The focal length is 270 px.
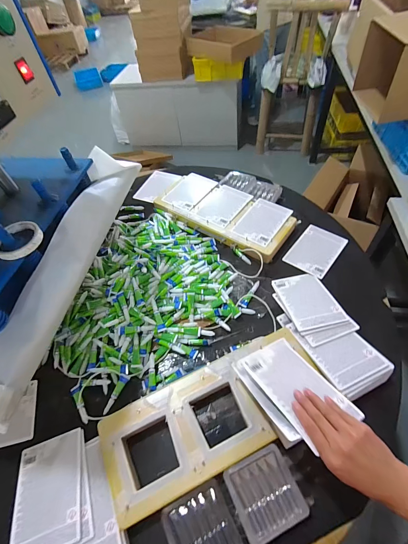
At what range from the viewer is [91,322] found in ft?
2.130

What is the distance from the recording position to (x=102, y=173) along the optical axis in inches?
28.86

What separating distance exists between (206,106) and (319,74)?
858mm

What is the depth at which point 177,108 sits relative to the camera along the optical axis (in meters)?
2.289

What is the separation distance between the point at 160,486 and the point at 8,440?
329mm

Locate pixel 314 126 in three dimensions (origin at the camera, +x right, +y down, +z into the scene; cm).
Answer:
(88.0, -115.8, 214.7)

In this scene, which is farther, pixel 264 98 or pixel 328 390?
pixel 264 98

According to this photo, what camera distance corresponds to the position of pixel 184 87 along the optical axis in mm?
2149

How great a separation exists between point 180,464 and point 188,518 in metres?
0.079

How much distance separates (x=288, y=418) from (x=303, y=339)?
0.692 ft

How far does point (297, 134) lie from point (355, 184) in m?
1.299

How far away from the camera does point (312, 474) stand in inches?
18.50

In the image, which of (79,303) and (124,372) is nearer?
(124,372)

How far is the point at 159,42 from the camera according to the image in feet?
6.342

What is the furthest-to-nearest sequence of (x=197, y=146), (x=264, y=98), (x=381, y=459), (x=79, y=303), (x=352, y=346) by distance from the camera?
(x=197, y=146) > (x=264, y=98) > (x=79, y=303) > (x=352, y=346) > (x=381, y=459)

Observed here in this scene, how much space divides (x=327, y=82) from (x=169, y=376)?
7.300 ft

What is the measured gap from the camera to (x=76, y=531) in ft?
1.407

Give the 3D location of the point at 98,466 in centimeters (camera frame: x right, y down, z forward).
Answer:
(-19.3, 35.6, 49.4)

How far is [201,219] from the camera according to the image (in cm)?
81.3

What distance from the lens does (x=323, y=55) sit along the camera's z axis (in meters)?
1.804

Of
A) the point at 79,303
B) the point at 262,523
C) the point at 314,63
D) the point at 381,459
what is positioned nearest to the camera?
the point at 381,459

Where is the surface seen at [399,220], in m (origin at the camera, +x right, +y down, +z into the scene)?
(0.577, -0.151, 0.798)

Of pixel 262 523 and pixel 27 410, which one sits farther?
pixel 27 410
